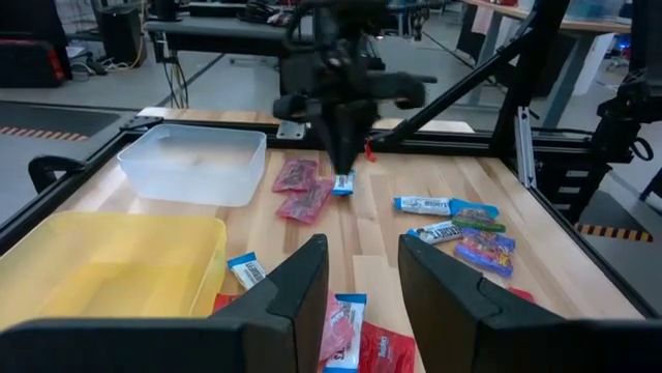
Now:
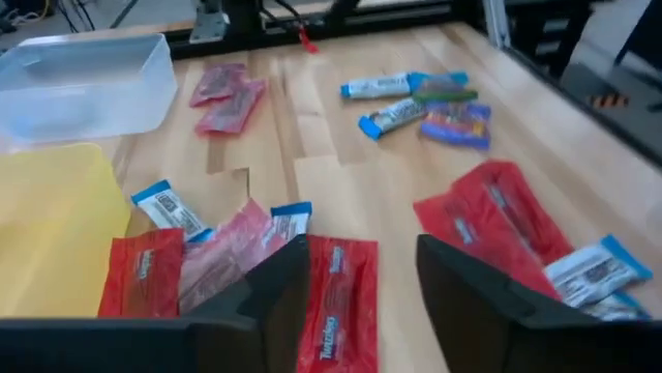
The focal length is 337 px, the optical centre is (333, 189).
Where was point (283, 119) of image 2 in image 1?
[346, 218]
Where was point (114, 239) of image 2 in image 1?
[217, 294]
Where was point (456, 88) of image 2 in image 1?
[488, 219]
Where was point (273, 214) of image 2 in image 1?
[337, 299]
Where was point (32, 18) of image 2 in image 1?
[122, 66]
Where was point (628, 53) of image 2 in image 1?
[651, 193]
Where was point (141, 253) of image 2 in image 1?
hidden
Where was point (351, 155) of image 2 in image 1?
hidden
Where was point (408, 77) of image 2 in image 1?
[449, 202]
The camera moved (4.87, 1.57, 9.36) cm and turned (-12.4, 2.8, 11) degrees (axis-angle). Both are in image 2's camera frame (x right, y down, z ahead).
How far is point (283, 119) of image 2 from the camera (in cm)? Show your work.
In image 1: (346, 218)
Lens distortion: small
With the camera's turn undone = (346, 218) rotated by (12.4, -2.8, -11) degrees = (328, 144)
Shift in x = 328 - 283 = 45 px
Pixels from centre = 328 - 333 = -5 px
Depth = (focal length * move right - pixels from centre * move ahead) / shift = (337 * 4.87 - (-5) * 9.36) / 45 = (1641.19 - (-46.8)) / 45 = 1687.99 / 45 = 37.5 cm
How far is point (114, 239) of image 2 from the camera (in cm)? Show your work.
In image 1: (217, 294)
Lens distortion: small
With the camera's turn undone = (217, 294) rotated by (12.4, -2.8, -11) degrees = (219, 240)
Shift in x = 219 - 114 = 105 px
Pixels from centre = 219 - 333 = -114 px
Depth = (focal length * move right - pixels from centre * move ahead) / shift = (337 * 4.87 - (-114) * 9.36) / 105 = (1641.19 - (-1067.04)) / 105 = 2708.23 / 105 = 25.8 cm
